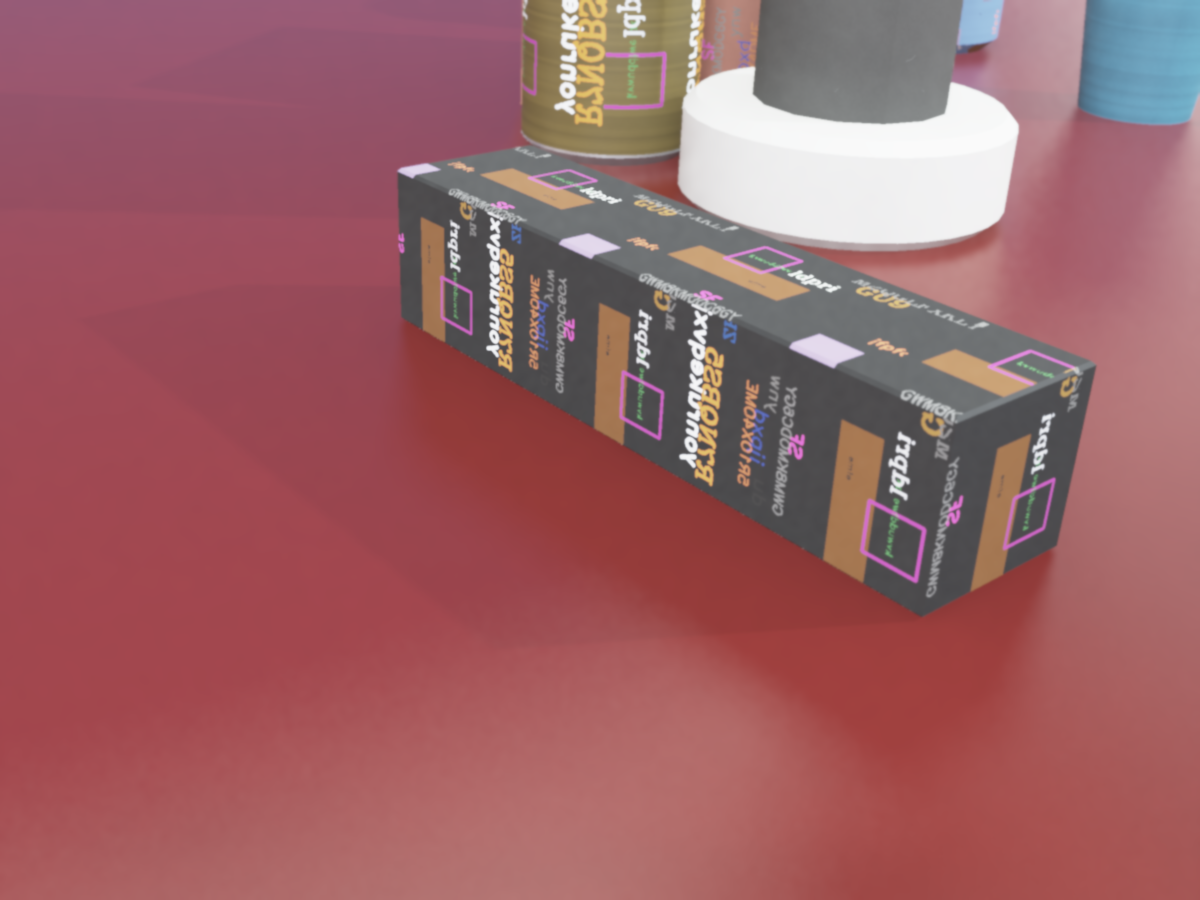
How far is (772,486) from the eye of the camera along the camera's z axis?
284 millimetres

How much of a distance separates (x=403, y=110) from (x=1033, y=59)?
13.15 inches

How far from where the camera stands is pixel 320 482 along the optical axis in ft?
0.983

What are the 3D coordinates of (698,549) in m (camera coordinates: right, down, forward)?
(0.020, 0.020, 0.282)

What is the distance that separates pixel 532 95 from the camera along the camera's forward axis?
51.8 centimetres

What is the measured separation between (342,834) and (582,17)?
0.352 meters

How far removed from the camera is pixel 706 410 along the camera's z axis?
0.963ft

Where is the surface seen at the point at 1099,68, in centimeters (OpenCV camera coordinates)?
(21.3, -16.3, 60.6)

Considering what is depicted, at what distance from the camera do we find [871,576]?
270 millimetres

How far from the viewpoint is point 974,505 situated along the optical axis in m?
0.259

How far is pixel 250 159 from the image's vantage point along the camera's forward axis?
0.506m

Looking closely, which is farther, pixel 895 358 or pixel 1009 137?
pixel 1009 137

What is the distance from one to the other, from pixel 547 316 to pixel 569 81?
20.1 centimetres

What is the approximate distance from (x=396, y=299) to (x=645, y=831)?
217 mm

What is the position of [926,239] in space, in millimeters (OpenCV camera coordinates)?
(102, -66, 443)

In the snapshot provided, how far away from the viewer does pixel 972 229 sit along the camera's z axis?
45.2 centimetres

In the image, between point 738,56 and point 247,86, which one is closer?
point 738,56

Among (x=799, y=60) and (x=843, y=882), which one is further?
(x=799, y=60)

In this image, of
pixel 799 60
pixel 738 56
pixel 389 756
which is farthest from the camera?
pixel 738 56

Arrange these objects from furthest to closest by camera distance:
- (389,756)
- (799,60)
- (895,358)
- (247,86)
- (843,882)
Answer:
(247,86), (799,60), (895,358), (389,756), (843,882)

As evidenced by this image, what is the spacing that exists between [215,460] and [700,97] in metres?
0.232

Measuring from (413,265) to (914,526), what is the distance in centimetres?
16.4

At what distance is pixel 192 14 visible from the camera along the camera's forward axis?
730 mm
